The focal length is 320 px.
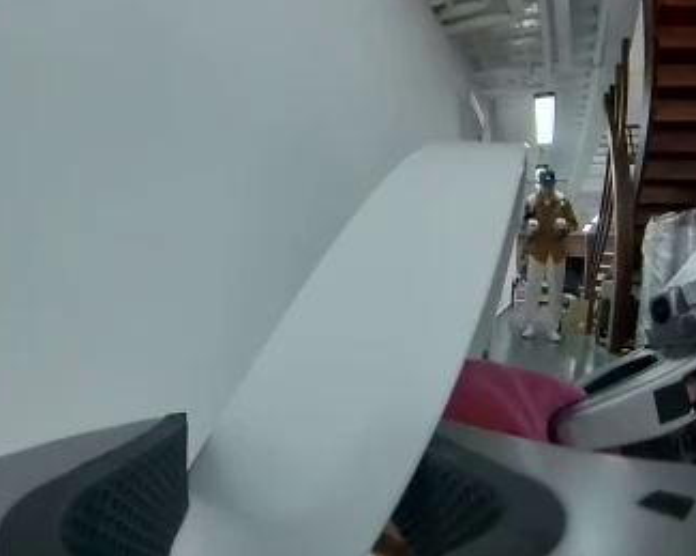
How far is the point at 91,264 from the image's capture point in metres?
0.34

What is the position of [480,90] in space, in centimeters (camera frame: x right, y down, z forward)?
(126.7, -168.8, 268.4)

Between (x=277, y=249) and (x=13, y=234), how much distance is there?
45.0cm

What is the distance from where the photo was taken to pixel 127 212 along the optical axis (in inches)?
14.69

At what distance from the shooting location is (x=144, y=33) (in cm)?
35.0

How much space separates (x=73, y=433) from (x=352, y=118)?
3.063 ft

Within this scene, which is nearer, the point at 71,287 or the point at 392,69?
the point at 71,287

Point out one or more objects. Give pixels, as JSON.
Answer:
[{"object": "toilet lid", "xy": [350, 364]}]

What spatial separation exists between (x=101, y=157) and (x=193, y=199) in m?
0.16

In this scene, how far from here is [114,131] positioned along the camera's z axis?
34.2 centimetres

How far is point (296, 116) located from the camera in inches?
25.87

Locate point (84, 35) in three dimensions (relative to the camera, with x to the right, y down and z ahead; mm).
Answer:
(-339, -332, 277)

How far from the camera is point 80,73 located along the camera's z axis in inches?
11.27

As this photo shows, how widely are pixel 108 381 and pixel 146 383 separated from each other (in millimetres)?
60

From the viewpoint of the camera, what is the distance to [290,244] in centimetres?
66.2

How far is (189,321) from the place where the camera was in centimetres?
47.1

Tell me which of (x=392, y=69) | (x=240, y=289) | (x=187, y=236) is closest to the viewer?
(x=187, y=236)

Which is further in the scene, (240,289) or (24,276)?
(240,289)
